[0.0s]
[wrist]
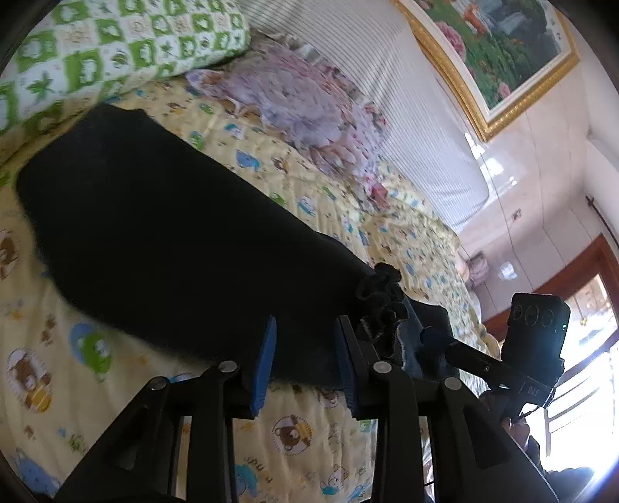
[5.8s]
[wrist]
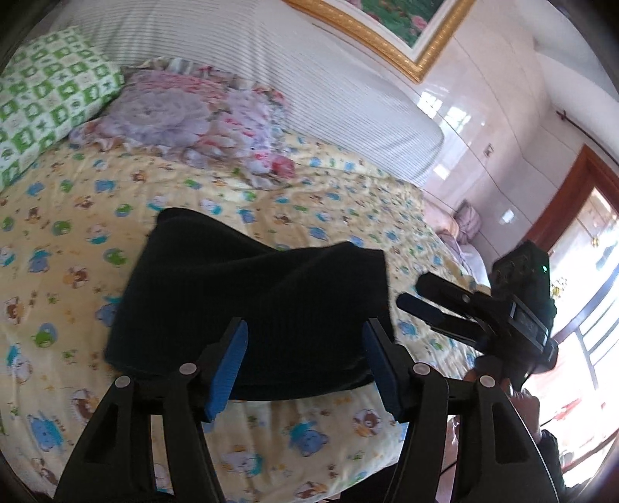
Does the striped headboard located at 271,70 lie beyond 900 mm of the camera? no
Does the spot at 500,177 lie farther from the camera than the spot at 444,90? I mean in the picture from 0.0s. yes
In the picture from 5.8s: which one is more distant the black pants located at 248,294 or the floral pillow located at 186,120 floral pillow
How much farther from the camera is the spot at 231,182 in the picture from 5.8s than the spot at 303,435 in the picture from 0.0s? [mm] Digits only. 254
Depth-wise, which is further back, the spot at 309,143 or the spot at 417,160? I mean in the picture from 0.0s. spot at 417,160
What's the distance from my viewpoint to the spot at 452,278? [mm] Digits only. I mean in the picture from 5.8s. 534
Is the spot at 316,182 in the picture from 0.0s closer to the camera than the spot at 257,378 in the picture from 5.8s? no
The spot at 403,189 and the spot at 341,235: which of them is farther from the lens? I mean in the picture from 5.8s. spot at 403,189
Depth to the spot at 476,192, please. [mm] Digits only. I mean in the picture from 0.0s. 840
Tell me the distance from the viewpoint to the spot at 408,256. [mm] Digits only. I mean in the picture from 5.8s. 492
